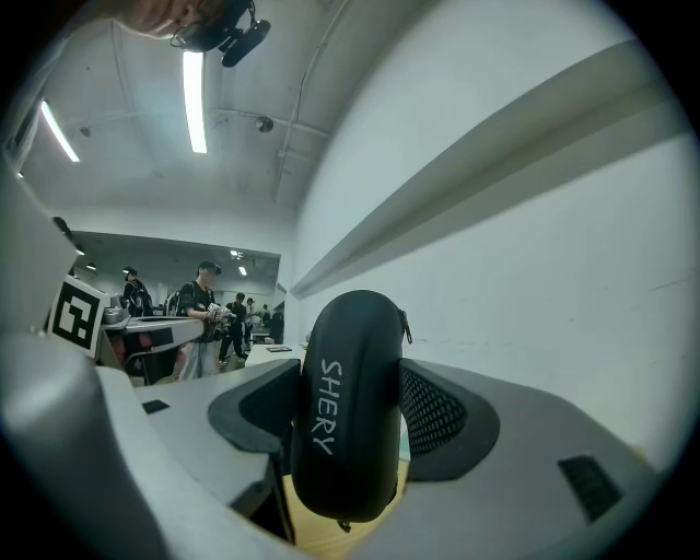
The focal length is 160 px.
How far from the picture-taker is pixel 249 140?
1630mm

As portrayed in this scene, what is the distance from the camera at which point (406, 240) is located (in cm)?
66.8

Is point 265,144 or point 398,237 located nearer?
point 398,237

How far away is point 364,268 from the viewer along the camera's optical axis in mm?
946

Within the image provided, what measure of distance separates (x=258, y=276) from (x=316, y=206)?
444.6cm

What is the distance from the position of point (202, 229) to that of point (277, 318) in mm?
2037

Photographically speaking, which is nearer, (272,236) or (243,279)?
(272,236)

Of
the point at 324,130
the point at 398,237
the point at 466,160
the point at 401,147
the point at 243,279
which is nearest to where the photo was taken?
the point at 466,160

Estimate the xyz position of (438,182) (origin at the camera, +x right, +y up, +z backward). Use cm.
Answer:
(28.6, 31.3, -45.2)

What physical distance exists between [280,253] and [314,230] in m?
1.509

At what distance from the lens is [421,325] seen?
0.560 meters

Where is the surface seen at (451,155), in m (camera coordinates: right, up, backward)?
(0.278, 0.338, -0.349)

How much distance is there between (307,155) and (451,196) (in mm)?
2082

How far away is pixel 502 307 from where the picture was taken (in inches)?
12.99

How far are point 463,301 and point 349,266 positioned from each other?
78.3 centimetres

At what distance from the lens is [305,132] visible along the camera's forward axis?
4.947ft

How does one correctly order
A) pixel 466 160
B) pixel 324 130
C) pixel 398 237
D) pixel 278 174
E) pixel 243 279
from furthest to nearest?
1. pixel 243 279
2. pixel 278 174
3. pixel 324 130
4. pixel 398 237
5. pixel 466 160

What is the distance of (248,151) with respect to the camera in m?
1.794

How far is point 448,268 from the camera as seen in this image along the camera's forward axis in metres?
0.487

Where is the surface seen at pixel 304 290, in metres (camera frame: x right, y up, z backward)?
(-0.634, -0.160, -2.290)

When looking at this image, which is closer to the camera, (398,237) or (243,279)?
(398,237)

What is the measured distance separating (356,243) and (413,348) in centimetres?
61.9

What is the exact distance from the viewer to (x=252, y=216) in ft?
8.533
